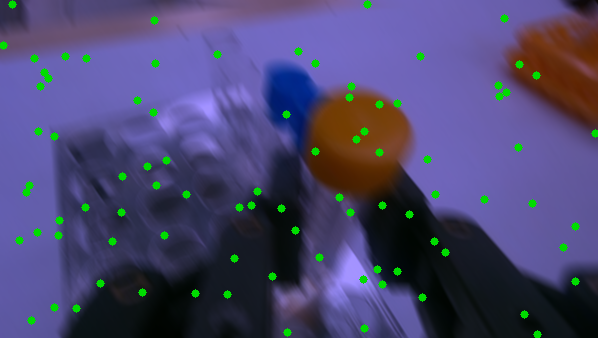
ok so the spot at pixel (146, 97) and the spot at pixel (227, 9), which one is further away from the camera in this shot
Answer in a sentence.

The more distant is the spot at pixel (227, 9).

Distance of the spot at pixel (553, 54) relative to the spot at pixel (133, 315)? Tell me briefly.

Looks like 40.6cm.

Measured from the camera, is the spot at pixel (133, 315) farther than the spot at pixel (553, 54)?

No.

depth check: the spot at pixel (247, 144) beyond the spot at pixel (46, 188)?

No.

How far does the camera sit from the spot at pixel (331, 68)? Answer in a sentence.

I'd estimate 33.7cm.

